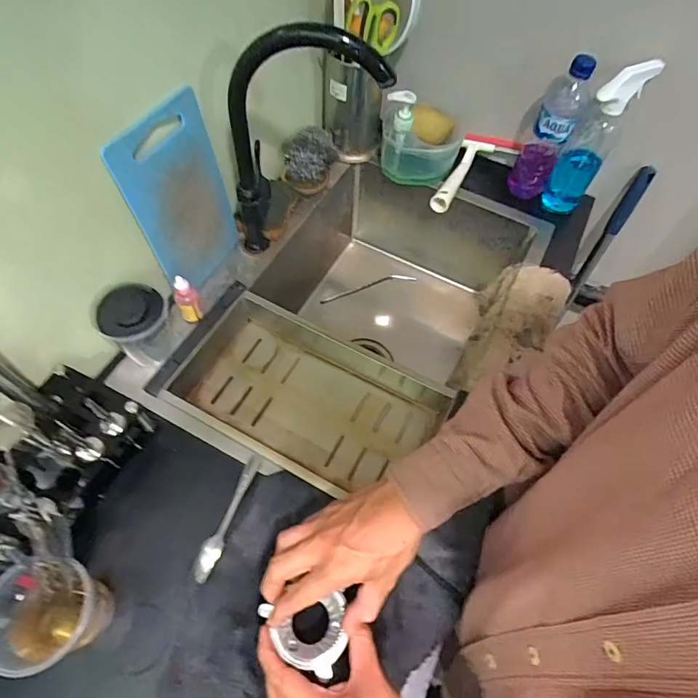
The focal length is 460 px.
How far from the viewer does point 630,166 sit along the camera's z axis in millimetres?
760

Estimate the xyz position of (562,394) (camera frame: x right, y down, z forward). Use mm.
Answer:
(179, 38, 383)

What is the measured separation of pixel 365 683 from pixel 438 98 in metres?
0.870

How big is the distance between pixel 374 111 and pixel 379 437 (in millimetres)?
511

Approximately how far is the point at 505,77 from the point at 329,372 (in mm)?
545

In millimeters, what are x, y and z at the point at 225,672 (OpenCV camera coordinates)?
(-119, 313, 442)

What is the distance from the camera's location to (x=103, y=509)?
1.768 ft

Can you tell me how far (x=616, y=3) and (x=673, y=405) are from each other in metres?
0.603

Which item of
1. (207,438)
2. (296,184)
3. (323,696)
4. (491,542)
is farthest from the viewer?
(296,184)

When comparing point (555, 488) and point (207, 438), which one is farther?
point (207, 438)

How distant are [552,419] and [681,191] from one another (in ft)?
2.154

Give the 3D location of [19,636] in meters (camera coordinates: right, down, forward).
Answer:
(-0.311, 0.271, 0.430)

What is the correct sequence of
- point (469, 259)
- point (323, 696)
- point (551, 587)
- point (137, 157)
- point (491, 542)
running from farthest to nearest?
point (469, 259) → point (137, 157) → point (491, 542) → point (323, 696) → point (551, 587)

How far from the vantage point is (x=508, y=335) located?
2.192 ft

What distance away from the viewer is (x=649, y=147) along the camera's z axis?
73.4 centimetres

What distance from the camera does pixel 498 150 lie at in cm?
83.6

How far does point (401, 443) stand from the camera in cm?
61.2

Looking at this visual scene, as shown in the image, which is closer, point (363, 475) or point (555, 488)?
point (555, 488)

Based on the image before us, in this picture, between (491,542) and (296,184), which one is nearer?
(491,542)

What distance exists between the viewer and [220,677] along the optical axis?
1.444 ft

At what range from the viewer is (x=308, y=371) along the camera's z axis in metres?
0.666

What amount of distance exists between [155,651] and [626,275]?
1.005m

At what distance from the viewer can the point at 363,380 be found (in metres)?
0.666
